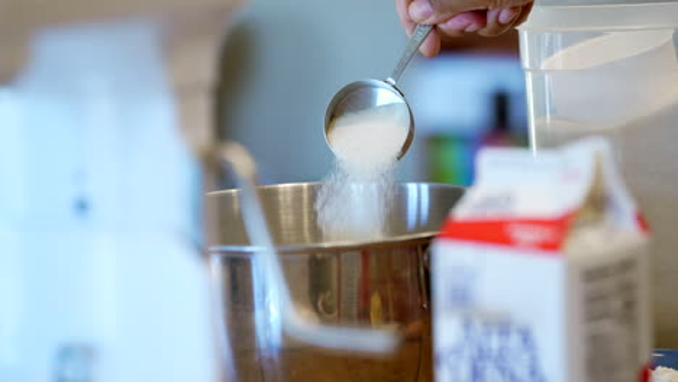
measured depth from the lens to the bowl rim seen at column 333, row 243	1.09 meters.
